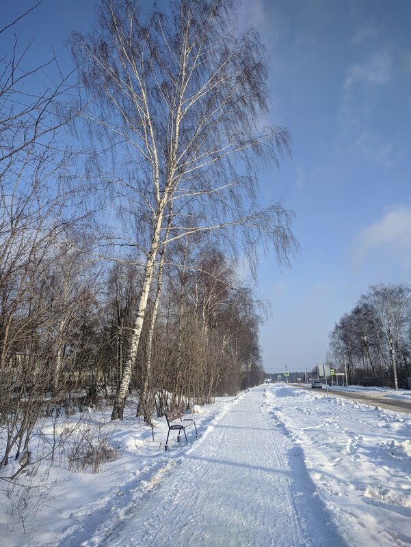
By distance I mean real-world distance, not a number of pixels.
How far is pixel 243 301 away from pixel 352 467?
263 inches

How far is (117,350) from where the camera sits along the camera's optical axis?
1568cm

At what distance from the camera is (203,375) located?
2036 centimetres

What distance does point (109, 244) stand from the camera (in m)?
9.21

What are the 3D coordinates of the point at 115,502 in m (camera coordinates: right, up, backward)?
(-1.17, -2.98, -4.44)

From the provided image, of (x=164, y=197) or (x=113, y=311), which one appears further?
(x=113, y=311)

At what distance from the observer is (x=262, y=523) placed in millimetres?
3703

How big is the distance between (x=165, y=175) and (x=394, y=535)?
9.68 metres

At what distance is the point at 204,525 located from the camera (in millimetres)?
3656

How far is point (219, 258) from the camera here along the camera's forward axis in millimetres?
16203

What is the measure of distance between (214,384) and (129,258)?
17.3 meters

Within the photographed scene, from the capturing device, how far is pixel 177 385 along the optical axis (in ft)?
46.0

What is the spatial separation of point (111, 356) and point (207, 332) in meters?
6.91

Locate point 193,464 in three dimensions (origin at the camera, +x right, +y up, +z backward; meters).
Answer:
(-0.22, -3.54, -6.32)

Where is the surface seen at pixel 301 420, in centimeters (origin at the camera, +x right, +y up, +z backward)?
(347, -533, -1237)

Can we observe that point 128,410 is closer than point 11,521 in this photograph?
No

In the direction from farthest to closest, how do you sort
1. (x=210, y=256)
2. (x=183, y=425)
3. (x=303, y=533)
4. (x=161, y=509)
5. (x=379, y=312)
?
(x=379, y=312)
(x=210, y=256)
(x=183, y=425)
(x=161, y=509)
(x=303, y=533)

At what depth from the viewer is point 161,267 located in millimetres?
12086

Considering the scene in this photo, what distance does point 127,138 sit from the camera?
9703 mm

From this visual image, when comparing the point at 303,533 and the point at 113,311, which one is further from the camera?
the point at 113,311

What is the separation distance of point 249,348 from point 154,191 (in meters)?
38.9

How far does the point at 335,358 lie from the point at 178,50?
251 ft

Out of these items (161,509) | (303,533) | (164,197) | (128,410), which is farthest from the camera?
(128,410)
